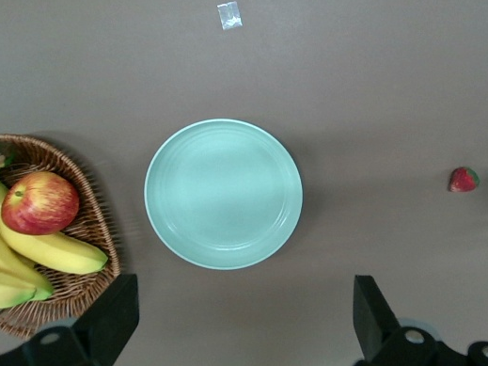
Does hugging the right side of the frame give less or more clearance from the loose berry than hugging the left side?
Less.
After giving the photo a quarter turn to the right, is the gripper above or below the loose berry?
Above.
